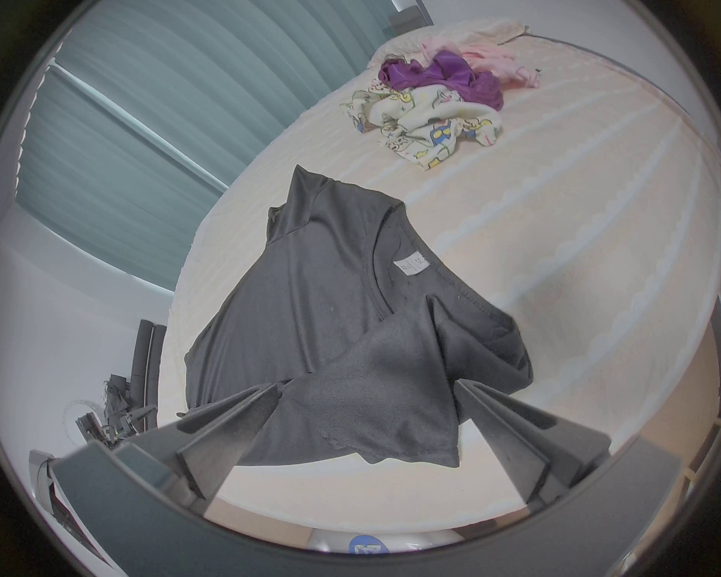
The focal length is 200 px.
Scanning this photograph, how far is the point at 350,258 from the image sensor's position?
0.739 ft

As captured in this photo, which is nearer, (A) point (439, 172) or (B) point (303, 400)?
(B) point (303, 400)

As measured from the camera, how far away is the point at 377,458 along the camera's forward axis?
0.428ft

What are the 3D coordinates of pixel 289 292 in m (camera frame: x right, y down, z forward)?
(-0.098, 0.006, 0.261)

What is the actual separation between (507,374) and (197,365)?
0.55m

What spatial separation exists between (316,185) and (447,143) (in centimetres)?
21.2

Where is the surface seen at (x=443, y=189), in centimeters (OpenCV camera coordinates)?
(9.6, -11.4, 20.1)

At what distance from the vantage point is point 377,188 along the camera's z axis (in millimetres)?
257

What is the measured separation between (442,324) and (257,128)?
1623 millimetres

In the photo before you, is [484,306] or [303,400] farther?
[303,400]

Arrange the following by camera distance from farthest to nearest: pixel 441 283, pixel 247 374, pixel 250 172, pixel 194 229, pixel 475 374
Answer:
1. pixel 194 229
2. pixel 250 172
3. pixel 247 374
4. pixel 441 283
5. pixel 475 374

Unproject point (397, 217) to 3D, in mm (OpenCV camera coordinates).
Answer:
(43, -81, 215)

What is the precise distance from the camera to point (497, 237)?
154 mm

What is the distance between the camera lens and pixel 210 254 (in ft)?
2.02

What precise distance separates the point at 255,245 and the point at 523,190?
18.40 inches

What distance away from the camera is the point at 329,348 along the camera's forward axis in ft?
0.65

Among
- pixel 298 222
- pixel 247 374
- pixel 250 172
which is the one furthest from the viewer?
pixel 250 172

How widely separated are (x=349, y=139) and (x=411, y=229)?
1.055 feet

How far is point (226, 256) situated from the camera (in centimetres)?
48.4

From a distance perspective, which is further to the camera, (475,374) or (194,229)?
(194,229)

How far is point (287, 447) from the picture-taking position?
0.18 metres

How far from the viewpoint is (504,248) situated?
14.8 cm

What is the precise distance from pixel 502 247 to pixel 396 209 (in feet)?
0.40
